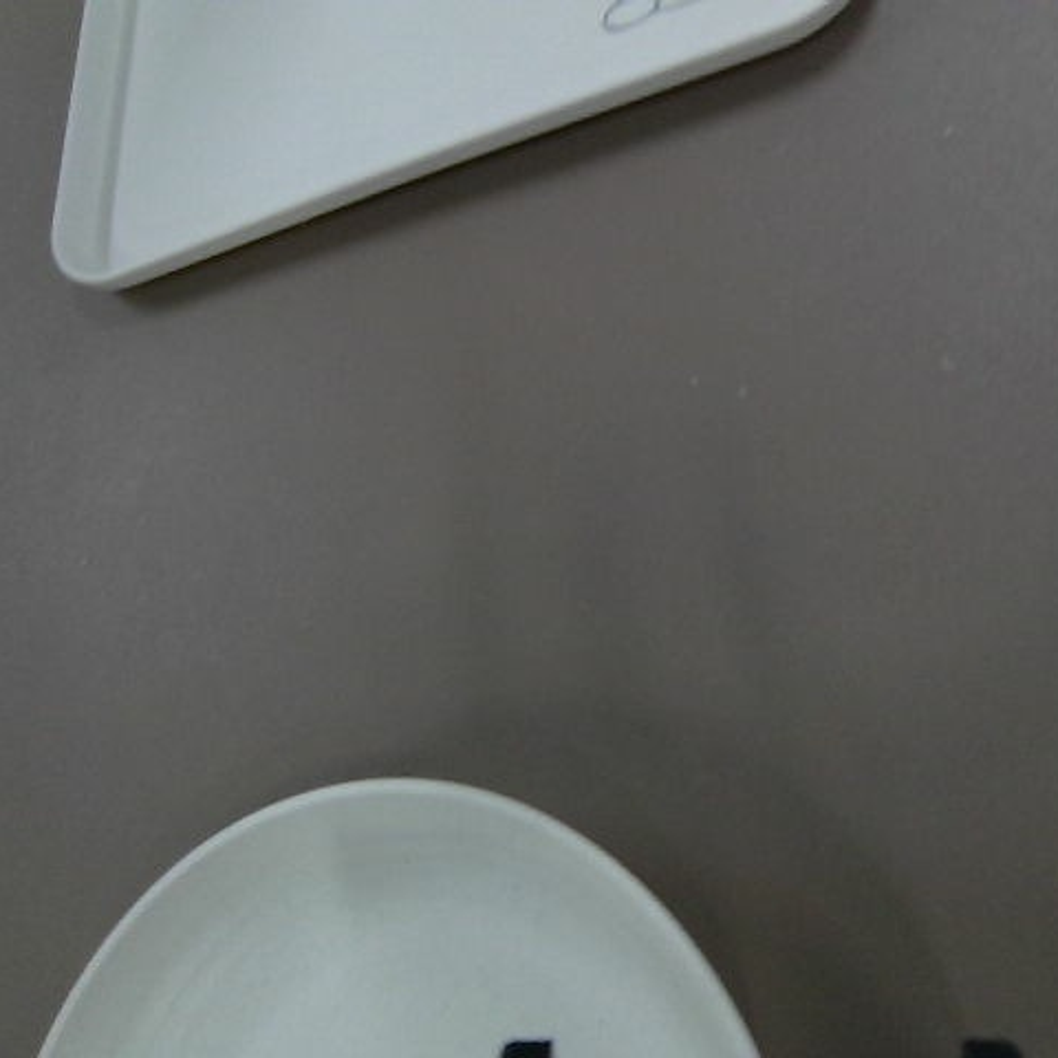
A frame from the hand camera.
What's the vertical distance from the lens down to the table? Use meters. roughly 0.239 metres
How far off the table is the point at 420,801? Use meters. roughly 0.019 metres
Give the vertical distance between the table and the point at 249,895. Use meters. roughly 0.017 metres
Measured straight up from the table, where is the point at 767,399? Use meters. roughly 0.000 metres
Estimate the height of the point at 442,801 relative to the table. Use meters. roughly 0.019 metres
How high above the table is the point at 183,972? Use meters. roughly 0.017 metres
